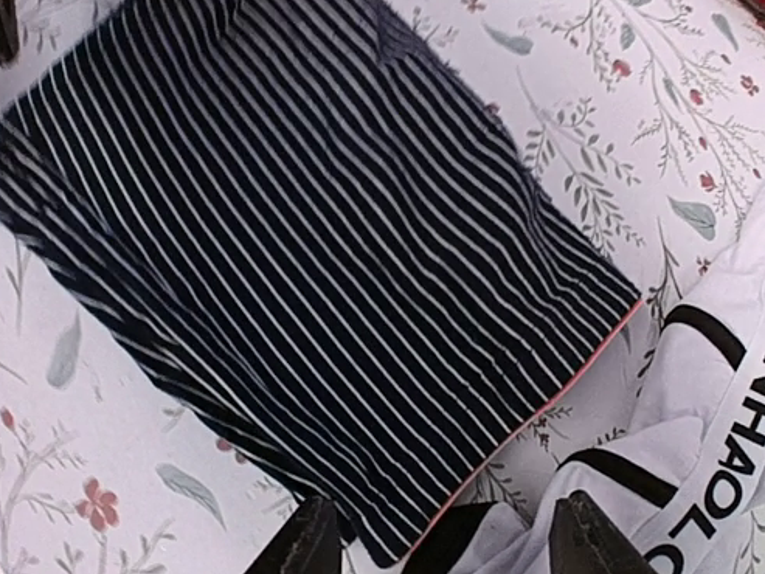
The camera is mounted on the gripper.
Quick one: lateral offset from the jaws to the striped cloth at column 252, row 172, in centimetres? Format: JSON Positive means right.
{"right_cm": -7.3}
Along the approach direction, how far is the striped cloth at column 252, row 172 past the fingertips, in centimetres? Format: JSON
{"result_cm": 12.7}
